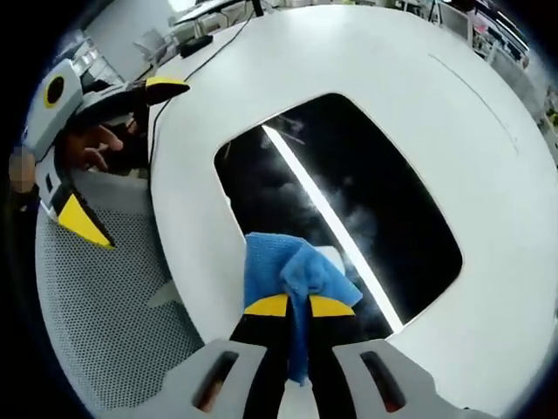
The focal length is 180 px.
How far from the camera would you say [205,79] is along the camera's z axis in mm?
227

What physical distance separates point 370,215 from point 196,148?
19.5 cm

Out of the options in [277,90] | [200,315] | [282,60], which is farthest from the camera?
[282,60]

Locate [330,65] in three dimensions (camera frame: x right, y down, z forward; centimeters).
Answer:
(5.6, -21.3, 19.6)

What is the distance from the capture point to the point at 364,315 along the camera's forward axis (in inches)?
4.62

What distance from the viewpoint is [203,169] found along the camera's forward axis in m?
0.175

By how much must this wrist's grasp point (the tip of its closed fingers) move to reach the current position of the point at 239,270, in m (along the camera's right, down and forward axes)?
(-0.054, -0.009, 0.018)

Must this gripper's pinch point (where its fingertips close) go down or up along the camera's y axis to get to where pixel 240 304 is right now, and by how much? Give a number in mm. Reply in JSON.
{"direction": "down", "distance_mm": 20}

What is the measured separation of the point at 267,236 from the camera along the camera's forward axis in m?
0.127

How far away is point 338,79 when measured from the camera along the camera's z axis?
18.5 centimetres

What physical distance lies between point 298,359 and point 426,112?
28.6cm

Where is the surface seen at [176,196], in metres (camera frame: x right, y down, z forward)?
(-0.125, -0.019, 0.173)

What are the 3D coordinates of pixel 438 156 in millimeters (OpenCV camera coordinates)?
(159, -62, 144)

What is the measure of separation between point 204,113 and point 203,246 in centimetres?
17.2

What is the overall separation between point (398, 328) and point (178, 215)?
0.761ft

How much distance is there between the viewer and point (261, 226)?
147mm

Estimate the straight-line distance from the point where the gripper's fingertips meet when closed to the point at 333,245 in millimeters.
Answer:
39

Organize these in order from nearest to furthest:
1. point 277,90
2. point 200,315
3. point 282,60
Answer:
point 200,315 → point 277,90 → point 282,60

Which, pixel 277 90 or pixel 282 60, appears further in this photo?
pixel 282 60

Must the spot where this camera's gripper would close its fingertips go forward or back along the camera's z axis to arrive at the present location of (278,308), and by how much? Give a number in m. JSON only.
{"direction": "back", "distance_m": 0.042}

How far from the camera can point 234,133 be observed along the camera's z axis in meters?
0.181

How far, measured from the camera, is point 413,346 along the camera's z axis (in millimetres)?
105

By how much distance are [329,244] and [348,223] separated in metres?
0.022

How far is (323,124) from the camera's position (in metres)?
0.163

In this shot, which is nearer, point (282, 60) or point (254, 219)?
point (254, 219)

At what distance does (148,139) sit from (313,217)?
0.286m

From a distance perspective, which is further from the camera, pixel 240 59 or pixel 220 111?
pixel 240 59
